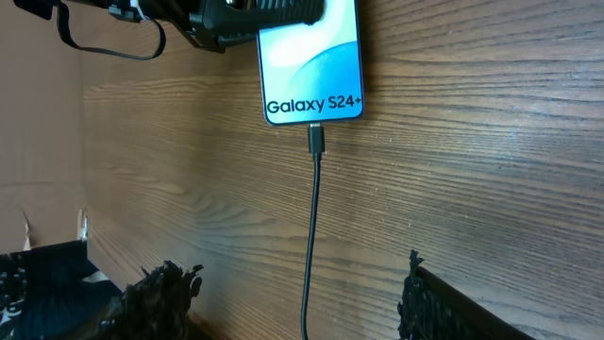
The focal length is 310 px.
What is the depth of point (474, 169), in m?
0.214
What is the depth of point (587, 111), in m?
0.176
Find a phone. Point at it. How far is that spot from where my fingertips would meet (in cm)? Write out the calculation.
Where the fingertips would meet: pixel (298, 281), depth ≈ 9.5 cm
Phone: pixel (309, 55), depth ≈ 22.1 cm
Ahead = object depth − fingertip depth = 22.1 − 9.5 = 12.6 cm
Right of the fingertips ≈ 0.7 cm
Down from the fingertips ≈ -11.7 cm
Straight-line distance = √(ahead² + right² + down²) = √(12.6² + 0.7² + (-11.7)²) = 17.2 cm
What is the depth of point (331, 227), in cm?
29.2
